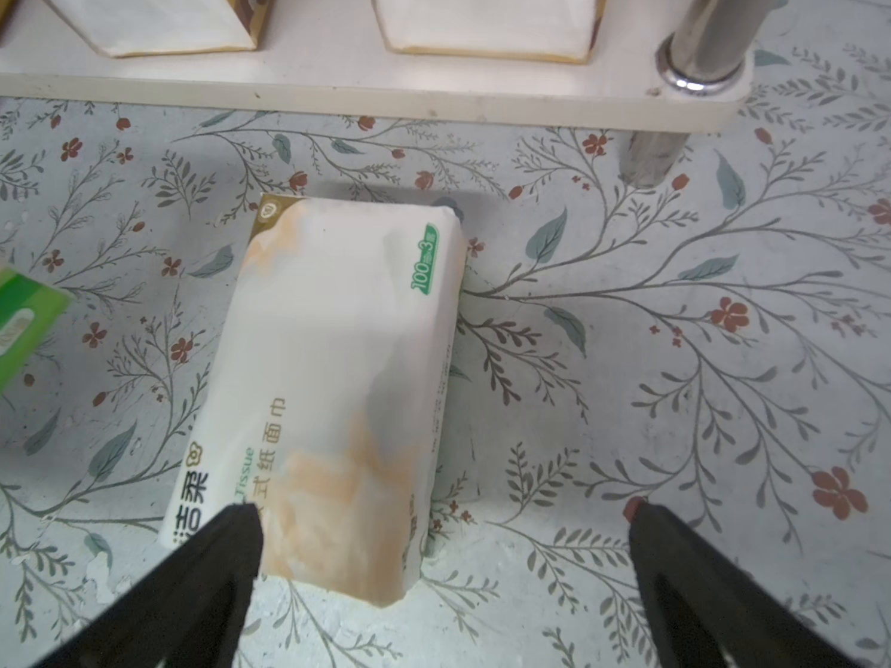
Measuring horizontal pixel position from the image's left edge, is the inner white pack at pixel 315,432 nearer to that edge than the outer white pack at pixel 140,2?
no
Explaining to a person looking back at the camera: is the outer white pack at pixel 140,2 on their right or left relative to the inner white pack at pixel 315,432?
right
